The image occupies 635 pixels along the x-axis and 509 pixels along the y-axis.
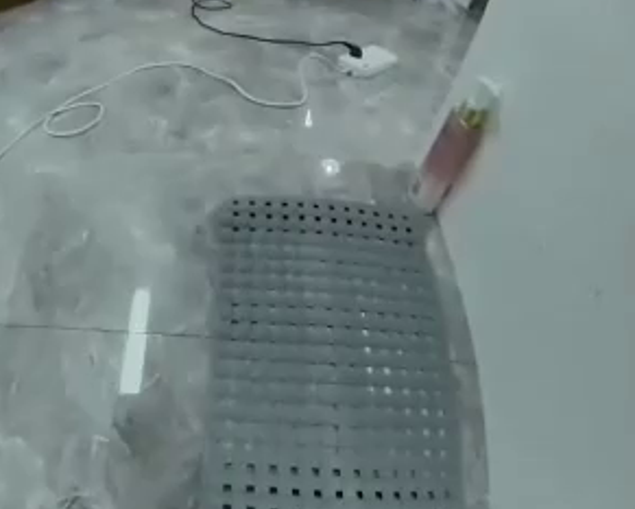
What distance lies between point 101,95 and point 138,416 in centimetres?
80.6

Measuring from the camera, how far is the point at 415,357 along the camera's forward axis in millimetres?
495

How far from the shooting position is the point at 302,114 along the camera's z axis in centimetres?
78.8

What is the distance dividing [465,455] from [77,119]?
99.6 centimetres

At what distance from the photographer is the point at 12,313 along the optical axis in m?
0.35

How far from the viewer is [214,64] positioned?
2.894 feet

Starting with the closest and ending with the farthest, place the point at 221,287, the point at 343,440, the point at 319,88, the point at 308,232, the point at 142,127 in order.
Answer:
the point at 343,440 < the point at 221,287 < the point at 308,232 < the point at 142,127 < the point at 319,88

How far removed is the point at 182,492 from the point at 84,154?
672mm

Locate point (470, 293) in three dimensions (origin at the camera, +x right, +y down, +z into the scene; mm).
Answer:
(253, 53, 580)

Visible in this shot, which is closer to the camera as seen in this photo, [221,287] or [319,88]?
[221,287]

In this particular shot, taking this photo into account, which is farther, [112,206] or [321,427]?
[112,206]

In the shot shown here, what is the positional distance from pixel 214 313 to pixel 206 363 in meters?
0.08

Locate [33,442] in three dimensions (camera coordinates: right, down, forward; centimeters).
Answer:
(-34.7, 22.5, 26.2)

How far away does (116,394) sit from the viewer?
33.7cm

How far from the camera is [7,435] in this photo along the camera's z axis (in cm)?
25.2

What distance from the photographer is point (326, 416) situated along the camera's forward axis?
1.326 ft

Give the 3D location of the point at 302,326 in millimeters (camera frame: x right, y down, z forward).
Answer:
(-18, 98, 469)

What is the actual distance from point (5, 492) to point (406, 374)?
23.02 inches

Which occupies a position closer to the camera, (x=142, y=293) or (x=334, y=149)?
(x=142, y=293)

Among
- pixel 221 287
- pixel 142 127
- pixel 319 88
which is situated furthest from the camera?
pixel 319 88

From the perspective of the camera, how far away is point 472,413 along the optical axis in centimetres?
47.3

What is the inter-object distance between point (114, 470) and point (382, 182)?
0.68m

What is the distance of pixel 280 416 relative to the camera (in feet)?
1.27
